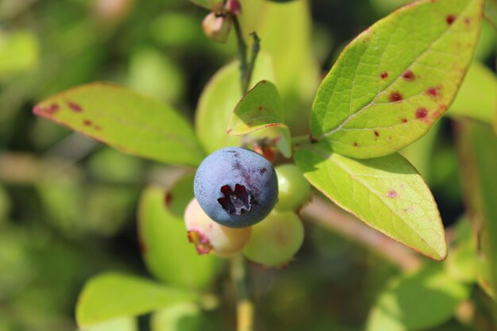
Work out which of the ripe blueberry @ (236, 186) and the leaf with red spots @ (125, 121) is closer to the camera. ripe blueberry
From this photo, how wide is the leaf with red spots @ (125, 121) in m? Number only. 0.011
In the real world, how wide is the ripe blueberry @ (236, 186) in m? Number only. 0.013
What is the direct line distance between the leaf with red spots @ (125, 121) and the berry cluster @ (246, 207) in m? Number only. 0.040
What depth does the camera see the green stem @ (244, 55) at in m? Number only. 0.169
